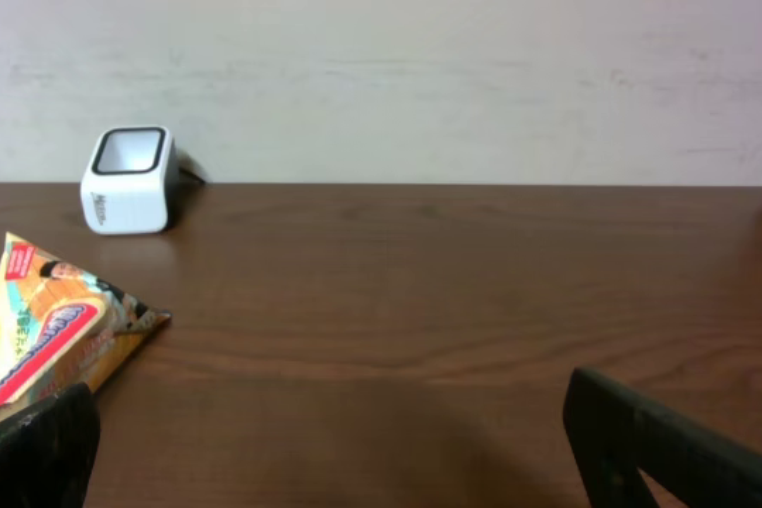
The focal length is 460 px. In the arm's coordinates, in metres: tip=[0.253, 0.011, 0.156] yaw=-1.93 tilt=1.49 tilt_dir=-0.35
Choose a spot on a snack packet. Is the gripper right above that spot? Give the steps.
Snack packet: pixel (30, 346)
Going straight down, the gripper lands: below the image
Offset right in the image ≈ -0.187 m
Offset up in the image ≈ 0.152 m
Image right, in the arm's axes = (cos(yaw), sin(yaw)) = (cos(-1.93), sin(-1.93)) = (-0.352, -0.936)
Image up, in the arm's axes = (-sin(yaw), cos(yaw)) = (0.936, -0.352)
Move = offset right × image right + offset up × image up = -0.187 × (-0.352, -0.936) + 0.152 × (0.936, -0.352) = (0.208, 0.122) m
Target = tip + move = (0.253, 0.011) + (0.208, 0.122) = (0.461, 0.133) m
Distance to move = √(0.208² + 0.122²) = 0.241 m
Lined up (within 0.02 m)? 0.241 ≥ 0.02, so no
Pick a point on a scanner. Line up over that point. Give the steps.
Scanner: pixel (129, 179)
Going straight down, the gripper lands: below the image
Offset right in the image ≈ -0.203 m
Offset up in the image ≈ 0.375 m
Image right, in the arm's axes = (cos(yaw), sin(yaw)) = (cos(-1.93), sin(-1.93)) = (-0.352, -0.936)
Image up, in the arm's axes = (-sin(yaw), cos(yaw)) = (0.936, -0.352)
Move = offset right × image right + offset up × image up = -0.203 × (-0.352, -0.936) + 0.375 × (0.936, -0.352) = (0.422, 0.058) m
Target = tip + move = (0.253, 0.011) + (0.422, 0.058) = (0.675, 0.069) m
Distance to move = √(0.422² + 0.058²) = 0.426 m
Already lined up (within 0.02 m)? 0.426 ≥ 0.02, so no
